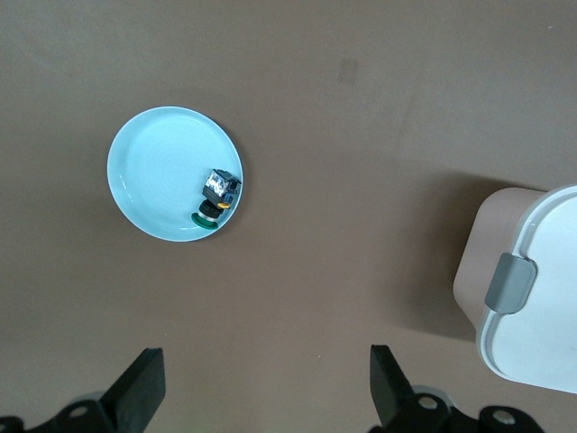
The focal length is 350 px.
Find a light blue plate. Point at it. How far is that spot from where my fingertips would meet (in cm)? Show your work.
Where the fingertips would meet: at (269, 352), depth ≈ 16.4 cm
Light blue plate: at (153, 171), depth ≈ 49.0 cm
Ahead = object depth − fingertip depth = 49.0 − 16.4 = 32.6 cm
Right of the fingertips ≈ -18.3 cm
Down from the fingertips ≈ -13.1 cm
Total distance = √(ahead² + right² + down²) = √(32.6² + (-18.3)² + (-13.1)²) = 39.6 cm
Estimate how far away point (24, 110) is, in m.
0.472
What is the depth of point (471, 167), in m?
0.490
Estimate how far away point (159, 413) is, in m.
0.601
